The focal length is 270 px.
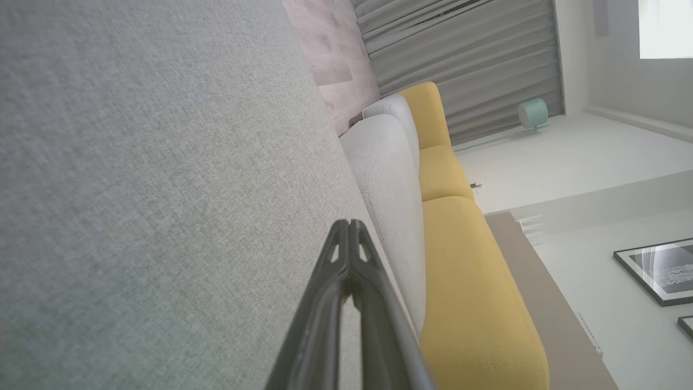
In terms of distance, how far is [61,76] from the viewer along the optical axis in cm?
9.3

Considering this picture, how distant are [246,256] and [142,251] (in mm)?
56

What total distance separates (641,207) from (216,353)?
248.5 cm

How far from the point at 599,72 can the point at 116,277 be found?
400.4 cm

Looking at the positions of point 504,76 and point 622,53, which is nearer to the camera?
point 622,53

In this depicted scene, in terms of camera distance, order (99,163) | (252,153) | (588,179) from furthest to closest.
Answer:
(588,179) → (252,153) → (99,163)

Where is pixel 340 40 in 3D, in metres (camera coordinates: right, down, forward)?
(-0.047, -1.301, 2.051)

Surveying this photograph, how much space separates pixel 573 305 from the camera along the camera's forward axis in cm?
134.1

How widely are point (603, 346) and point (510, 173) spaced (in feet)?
4.887

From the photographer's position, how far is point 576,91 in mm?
2899

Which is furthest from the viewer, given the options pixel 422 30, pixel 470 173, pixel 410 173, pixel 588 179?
pixel 422 30

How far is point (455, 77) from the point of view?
123.59 inches

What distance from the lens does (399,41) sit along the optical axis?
121.25 inches

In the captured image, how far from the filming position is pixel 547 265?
5.326 feet

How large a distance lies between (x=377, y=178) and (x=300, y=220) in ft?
1.626

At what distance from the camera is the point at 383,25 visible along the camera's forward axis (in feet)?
9.941

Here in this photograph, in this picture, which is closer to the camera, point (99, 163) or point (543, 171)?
point (99, 163)

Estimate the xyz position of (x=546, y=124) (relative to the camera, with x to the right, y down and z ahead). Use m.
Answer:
(2.298, -0.951, 2.981)

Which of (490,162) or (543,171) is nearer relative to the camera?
(543,171)

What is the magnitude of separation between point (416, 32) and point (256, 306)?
11.889ft

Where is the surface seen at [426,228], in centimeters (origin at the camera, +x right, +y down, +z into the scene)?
(43.4, 11.5, 143.3)

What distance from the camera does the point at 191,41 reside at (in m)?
0.157

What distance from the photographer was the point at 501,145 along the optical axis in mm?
2899
